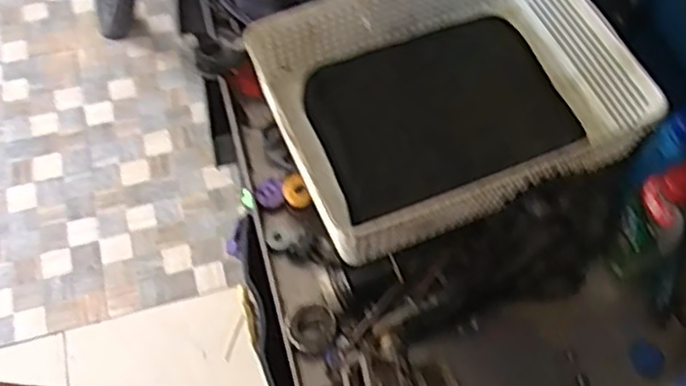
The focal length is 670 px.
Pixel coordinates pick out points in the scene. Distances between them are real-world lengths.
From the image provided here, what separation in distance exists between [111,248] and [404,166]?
3.666ft

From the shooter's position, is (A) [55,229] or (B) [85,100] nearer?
(A) [55,229]

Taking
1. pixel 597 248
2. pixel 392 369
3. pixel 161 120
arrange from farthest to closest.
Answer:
pixel 161 120
pixel 597 248
pixel 392 369

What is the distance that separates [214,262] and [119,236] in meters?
0.23

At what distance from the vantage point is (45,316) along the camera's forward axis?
150.6 centimetres

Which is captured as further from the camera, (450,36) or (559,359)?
(450,36)

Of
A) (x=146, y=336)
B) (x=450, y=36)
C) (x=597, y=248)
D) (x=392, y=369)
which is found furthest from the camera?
(x=146, y=336)

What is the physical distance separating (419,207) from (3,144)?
1475mm

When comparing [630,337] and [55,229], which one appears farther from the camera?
[55,229]

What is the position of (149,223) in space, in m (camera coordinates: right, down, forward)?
(-0.456, 0.072, 1.605)

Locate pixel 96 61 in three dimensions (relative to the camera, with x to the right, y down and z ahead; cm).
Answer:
(-66.0, -35.2, 182.6)

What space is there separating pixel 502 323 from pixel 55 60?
1603mm

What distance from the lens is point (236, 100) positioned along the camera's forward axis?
28.97 inches

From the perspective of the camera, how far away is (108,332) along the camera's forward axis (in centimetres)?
152.0

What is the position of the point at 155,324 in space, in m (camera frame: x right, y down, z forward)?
(-0.422, 0.298, 1.534)

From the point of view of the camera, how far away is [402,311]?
60.4 centimetres

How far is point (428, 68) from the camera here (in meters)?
0.67

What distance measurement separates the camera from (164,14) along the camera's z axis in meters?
1.86

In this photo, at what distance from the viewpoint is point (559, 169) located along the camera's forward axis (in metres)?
0.57

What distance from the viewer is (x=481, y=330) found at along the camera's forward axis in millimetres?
628

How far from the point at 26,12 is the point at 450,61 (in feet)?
5.42

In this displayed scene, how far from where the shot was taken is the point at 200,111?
68.59 inches

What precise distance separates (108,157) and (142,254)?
289 millimetres
